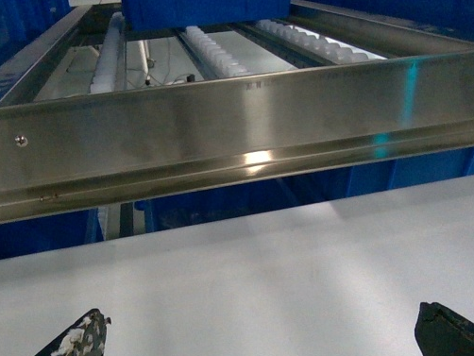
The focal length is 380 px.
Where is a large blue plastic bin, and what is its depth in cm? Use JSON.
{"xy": [145, 13], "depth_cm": 72.2}
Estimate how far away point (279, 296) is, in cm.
37.1
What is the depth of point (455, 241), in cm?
42.1
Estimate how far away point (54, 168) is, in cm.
31.4
